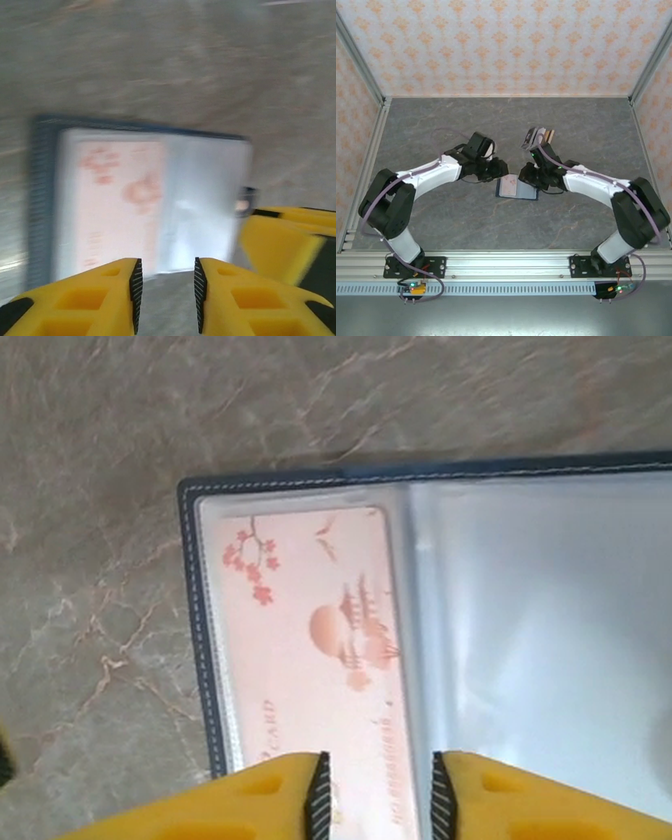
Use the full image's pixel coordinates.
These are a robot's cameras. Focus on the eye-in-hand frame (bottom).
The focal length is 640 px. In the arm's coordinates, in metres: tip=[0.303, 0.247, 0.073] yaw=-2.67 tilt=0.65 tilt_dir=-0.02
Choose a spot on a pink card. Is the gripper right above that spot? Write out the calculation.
Pink card: pixel (316, 662)
Going straight down, the gripper lands at: (508, 678)
Error right in the picture ≈ -0.049 m
Error up in the picture ≈ -0.005 m (as if seen from straight overhead; perspective puts the point's pixel above the landing spot)
Picture right, in the arm's axes = (cos(yaw), sin(yaw)) = (cos(-2.67), sin(-2.67)) = (-0.891, -0.454)
Picture up, in the arm's axes = (-sin(yaw), cos(yaw)) = (0.454, -0.891)
Move = error right × picture right + error up × picture up = -0.049 × (-0.891, -0.454) + (-0.005) × (0.454, -0.891) = (0.041, 0.027) m
Target = tip + move = (0.303, 0.247) + (0.041, 0.027) = (0.344, 0.274) m
Distance to move = √(0.041² + 0.027²) = 0.049 m
Lined up (within 0.02 m)? 0.049 ≥ 0.02, so no
